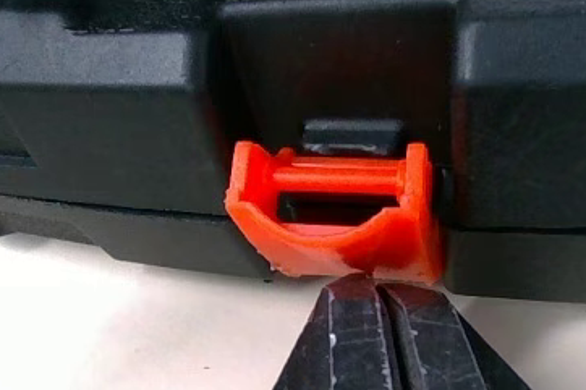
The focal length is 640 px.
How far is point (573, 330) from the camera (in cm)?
11.1
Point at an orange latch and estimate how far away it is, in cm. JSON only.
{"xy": [361, 220], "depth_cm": 8.6}
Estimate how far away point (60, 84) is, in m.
0.09
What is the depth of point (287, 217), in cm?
8.8
